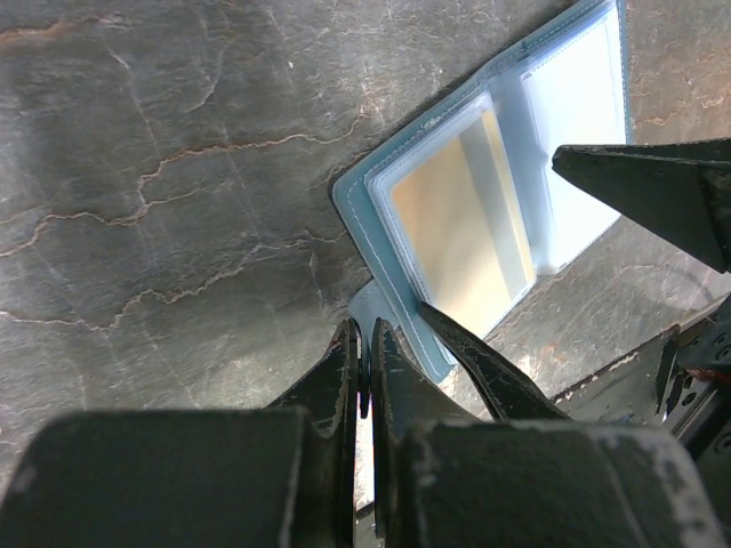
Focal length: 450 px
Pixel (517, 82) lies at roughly 16.9 cm from the camera.
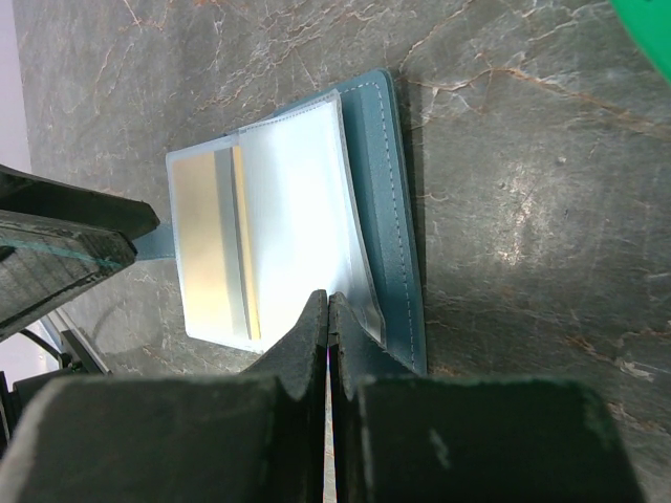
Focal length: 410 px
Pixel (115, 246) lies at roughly 14.5 cm from the camera.
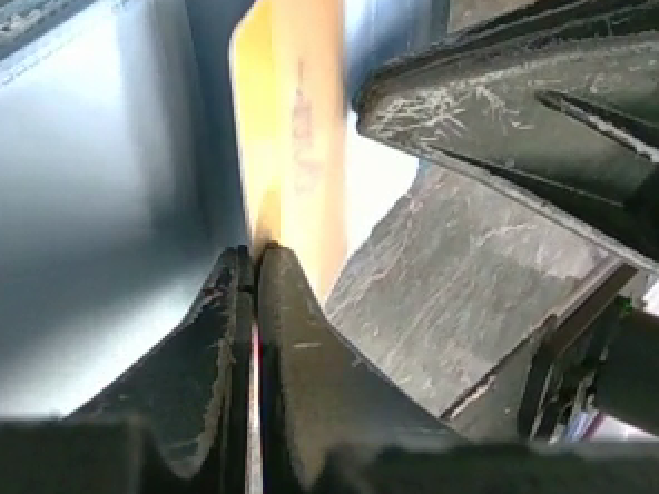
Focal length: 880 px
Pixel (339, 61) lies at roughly 16.4 cm from the camera.
